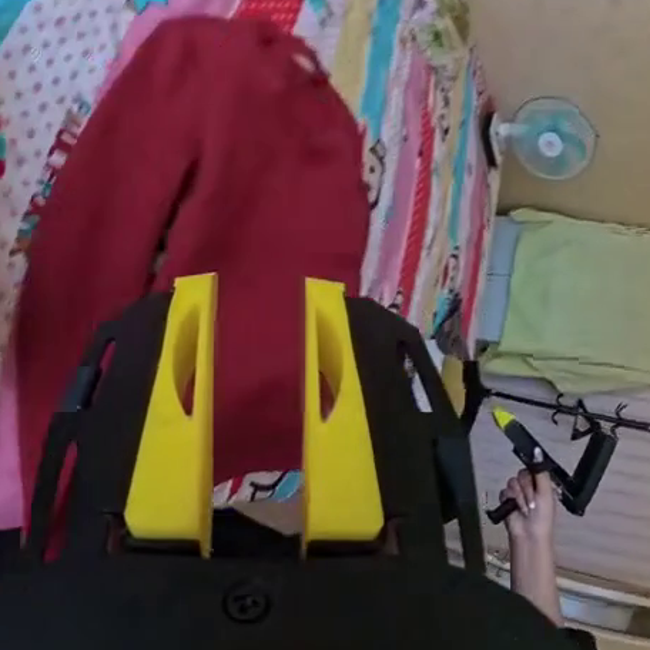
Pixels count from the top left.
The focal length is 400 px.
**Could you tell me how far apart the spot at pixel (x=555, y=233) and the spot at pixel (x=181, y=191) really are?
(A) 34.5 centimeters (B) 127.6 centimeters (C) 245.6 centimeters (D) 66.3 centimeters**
C

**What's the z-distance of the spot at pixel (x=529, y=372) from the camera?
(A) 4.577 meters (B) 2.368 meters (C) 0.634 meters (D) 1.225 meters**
B

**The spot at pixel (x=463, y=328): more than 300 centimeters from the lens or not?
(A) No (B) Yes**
A

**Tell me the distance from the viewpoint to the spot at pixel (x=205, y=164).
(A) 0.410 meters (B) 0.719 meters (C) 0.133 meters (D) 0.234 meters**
A

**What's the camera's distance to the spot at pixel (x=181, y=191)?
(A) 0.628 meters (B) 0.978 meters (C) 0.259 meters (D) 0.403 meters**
D

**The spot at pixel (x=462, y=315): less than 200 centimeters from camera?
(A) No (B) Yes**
B

